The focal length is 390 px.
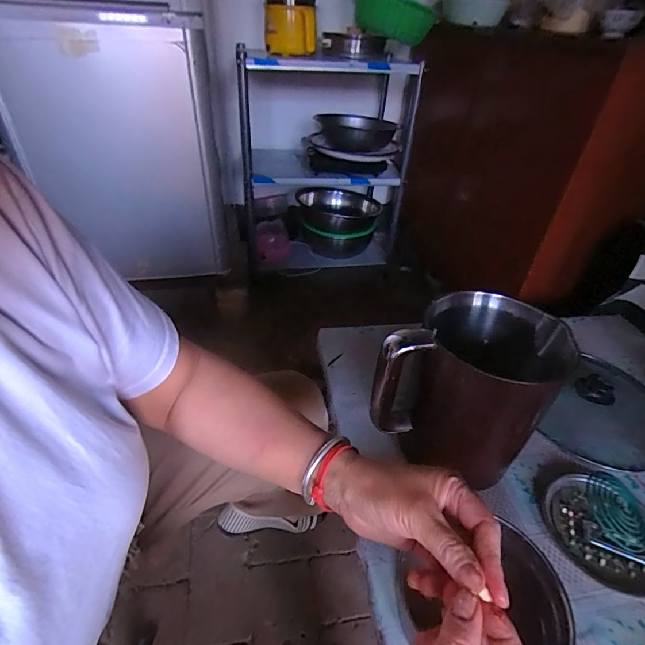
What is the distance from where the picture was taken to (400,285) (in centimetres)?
165.5

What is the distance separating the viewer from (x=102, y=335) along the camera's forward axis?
11.31 inches

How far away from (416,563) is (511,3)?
1.69 meters

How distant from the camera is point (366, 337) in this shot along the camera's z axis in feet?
2.46

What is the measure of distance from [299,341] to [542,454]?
3.102 ft

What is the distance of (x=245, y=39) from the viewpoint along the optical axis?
1.33 m

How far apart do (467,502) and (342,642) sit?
63.2 cm

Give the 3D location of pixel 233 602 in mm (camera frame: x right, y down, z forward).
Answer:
(-173, 544, 764)

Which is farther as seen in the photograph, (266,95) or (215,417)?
(266,95)

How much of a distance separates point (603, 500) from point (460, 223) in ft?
5.15

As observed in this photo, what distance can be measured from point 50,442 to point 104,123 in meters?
1.02

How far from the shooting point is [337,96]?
1.54 meters

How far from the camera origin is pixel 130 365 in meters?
0.32

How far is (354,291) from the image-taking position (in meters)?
1.63

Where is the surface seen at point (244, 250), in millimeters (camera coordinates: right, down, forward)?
(-314, -291, 1585)

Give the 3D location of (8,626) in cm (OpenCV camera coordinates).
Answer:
(-16.5, 15.9, 20.6)

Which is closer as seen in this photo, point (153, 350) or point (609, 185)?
point (153, 350)

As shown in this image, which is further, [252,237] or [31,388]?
[252,237]

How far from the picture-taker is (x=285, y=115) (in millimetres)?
1502

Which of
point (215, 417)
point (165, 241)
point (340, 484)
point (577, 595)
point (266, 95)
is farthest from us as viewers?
point (266, 95)

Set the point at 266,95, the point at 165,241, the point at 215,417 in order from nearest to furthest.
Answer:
the point at 215,417, the point at 165,241, the point at 266,95

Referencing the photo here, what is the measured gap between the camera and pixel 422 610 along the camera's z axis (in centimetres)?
40.6

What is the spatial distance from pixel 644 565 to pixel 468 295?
14.65 inches
